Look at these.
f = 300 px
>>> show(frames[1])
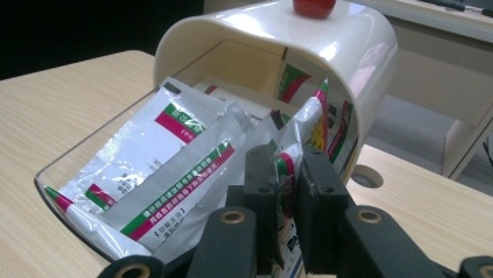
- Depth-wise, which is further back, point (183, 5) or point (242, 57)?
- Point (183, 5).
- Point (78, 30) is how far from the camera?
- 98.0 cm.
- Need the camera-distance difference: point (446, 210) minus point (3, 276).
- 12.8 cm.
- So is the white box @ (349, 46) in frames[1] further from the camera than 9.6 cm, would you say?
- Yes.
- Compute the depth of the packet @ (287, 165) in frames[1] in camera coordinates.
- 9.1 cm.
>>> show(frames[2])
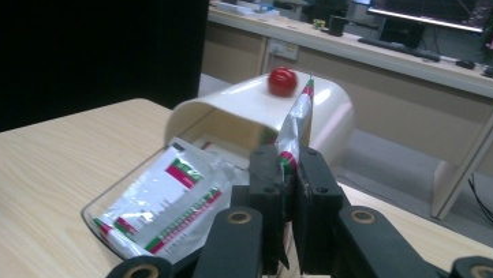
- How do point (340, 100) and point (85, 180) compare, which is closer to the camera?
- Point (340, 100).
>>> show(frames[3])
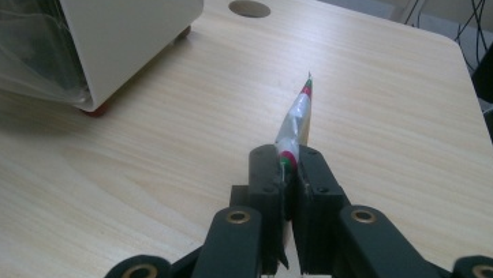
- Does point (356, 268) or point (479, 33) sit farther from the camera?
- Point (479, 33).
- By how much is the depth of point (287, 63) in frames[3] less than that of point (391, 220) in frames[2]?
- 18.3 cm.
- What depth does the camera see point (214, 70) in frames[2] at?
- 184.1 cm.
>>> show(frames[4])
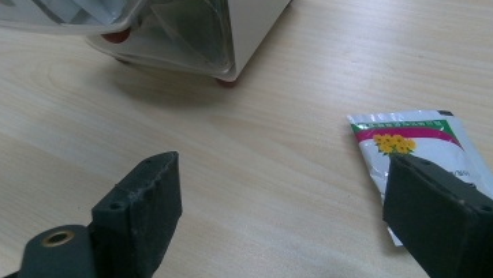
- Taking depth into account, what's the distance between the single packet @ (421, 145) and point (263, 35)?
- 12.4 cm.
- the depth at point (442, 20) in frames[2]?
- 154.6 cm.
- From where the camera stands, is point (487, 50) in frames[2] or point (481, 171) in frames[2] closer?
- Point (481, 171) in frames[2].
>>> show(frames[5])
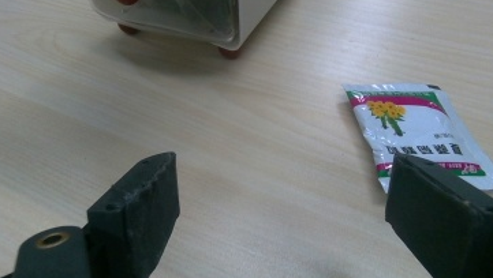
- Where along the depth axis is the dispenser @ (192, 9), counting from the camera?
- 18.5 cm.
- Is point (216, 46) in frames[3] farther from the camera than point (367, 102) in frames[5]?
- Yes.
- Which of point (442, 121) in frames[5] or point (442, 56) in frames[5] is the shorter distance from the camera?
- Point (442, 121) in frames[5].
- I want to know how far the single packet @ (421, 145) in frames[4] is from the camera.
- 15.9 cm.
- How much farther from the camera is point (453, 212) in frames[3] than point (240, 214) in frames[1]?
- 10.8 cm.
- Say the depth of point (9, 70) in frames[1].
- 87.3 cm.
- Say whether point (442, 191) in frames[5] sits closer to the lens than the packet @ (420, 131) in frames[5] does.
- Yes.
